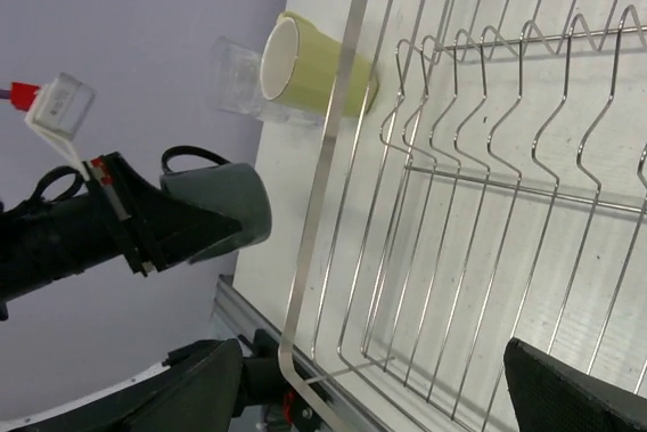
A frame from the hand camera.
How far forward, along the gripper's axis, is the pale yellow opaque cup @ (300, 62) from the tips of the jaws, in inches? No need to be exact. Around 14 inches forward.
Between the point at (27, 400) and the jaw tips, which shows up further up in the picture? The jaw tips are further up in the picture.
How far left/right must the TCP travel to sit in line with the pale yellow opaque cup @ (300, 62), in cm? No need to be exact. Around 7 centimetres left.
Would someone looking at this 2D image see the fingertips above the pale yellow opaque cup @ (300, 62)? No.
